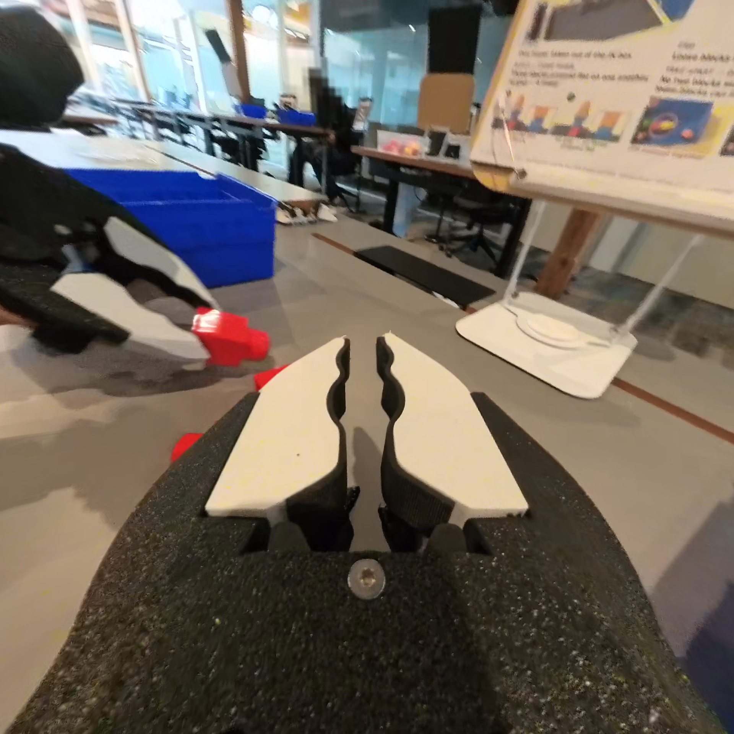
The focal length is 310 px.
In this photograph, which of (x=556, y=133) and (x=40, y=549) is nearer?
(x=40, y=549)

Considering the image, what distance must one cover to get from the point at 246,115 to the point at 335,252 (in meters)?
3.64

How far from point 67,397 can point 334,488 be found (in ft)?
0.90

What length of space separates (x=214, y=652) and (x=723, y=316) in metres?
3.75

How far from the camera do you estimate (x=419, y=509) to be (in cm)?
6.8

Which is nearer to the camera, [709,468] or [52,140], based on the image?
[709,468]

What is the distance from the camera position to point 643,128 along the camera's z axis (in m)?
0.28

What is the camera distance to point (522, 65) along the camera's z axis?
1.048ft

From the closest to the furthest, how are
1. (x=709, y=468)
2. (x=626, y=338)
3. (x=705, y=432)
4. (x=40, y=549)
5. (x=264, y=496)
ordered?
(x=264, y=496) → (x=40, y=549) → (x=709, y=468) → (x=705, y=432) → (x=626, y=338)

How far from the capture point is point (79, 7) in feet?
13.34

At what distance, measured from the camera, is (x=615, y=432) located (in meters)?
0.27

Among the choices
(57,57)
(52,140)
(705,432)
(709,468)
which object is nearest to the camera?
(57,57)

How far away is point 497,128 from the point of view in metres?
0.34

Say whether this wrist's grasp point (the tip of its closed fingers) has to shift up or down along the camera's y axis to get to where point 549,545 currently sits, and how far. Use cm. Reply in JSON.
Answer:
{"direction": "down", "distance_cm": 4.4}

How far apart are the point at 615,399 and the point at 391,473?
0.34 meters

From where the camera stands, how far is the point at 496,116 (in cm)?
33.9

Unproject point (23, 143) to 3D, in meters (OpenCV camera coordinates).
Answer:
(-1.046, -0.680, 0.939)

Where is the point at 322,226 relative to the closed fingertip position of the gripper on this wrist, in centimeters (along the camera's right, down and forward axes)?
(-9.9, -30.3, 54.9)

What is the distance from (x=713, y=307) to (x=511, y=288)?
137.23 inches

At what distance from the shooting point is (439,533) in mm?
57

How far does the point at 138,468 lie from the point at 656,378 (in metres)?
0.50

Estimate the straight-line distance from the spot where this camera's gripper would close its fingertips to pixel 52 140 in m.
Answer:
1.58

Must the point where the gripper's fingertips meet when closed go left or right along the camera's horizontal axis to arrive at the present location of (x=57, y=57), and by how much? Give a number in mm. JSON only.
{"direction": "left", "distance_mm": 118}

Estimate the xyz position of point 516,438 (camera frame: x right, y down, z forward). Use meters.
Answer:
(0.038, 0.018, 0.077)

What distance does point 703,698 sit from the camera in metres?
0.14

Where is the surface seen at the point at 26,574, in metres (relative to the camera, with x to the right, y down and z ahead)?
(-0.164, 0.099, 0.148)

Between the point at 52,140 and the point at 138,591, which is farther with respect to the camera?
the point at 52,140
